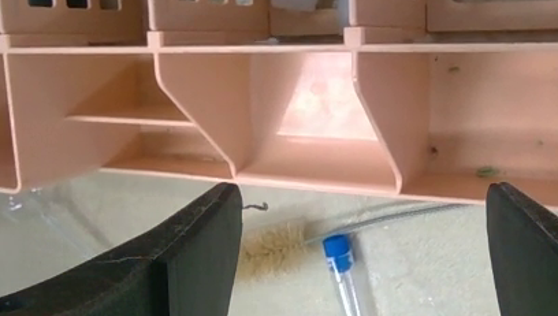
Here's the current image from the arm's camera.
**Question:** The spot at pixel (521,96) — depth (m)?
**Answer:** Depth: 0.25 metres.

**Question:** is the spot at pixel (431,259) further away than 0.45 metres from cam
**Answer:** nope

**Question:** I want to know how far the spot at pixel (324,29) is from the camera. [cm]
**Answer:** Approximately 28 centimetres.

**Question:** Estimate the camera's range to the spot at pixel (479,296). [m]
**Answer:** It's 0.27 metres away.

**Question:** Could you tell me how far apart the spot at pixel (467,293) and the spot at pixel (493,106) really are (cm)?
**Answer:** 9 centimetres or so.

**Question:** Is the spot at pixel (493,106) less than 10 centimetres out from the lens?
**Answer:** nope

